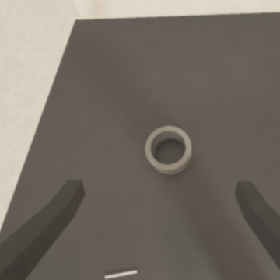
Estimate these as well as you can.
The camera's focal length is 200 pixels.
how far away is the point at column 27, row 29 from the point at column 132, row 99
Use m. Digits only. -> 2.296
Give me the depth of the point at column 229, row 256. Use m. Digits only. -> 0.352
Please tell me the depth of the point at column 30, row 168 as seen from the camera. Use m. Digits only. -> 0.532
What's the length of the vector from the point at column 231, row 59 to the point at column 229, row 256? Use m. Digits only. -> 0.473
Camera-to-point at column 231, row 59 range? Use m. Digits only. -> 0.500
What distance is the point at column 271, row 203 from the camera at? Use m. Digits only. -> 0.362
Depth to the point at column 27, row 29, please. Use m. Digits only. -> 2.232
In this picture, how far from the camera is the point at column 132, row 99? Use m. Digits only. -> 0.532
